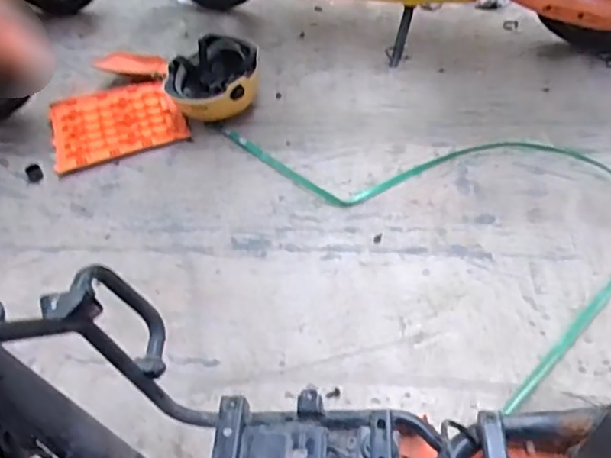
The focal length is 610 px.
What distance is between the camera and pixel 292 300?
1174 millimetres

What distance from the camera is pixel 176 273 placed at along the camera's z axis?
1.236 m

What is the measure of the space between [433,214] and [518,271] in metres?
0.217

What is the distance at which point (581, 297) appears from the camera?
1142 millimetres

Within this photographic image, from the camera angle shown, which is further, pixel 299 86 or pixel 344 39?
pixel 344 39

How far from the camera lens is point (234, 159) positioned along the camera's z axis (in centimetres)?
142.9

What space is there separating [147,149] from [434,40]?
881 mm

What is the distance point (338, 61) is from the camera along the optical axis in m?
1.772

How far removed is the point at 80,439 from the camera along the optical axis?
0.558m

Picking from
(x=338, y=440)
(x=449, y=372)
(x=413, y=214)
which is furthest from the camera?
(x=413, y=214)

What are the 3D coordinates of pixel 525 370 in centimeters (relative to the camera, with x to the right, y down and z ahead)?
(37.4, 24.2, 103.4)

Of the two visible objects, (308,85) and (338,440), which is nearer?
(338,440)

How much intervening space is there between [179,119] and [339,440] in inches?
42.01

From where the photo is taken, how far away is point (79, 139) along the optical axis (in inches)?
60.57

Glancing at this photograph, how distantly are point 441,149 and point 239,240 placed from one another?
0.538 metres

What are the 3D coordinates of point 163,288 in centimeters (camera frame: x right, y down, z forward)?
(-28.6, 12.0, 121.7)

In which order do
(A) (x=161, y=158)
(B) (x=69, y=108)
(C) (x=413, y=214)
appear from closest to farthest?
1. (C) (x=413, y=214)
2. (A) (x=161, y=158)
3. (B) (x=69, y=108)

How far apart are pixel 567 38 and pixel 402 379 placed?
1.168 meters

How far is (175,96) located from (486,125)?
761 mm

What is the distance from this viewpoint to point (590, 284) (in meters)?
1.162

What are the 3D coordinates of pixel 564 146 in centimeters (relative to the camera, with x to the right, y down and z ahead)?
(60.1, -19.1, 141.1)

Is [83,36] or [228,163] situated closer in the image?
[228,163]

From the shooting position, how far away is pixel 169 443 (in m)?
0.981
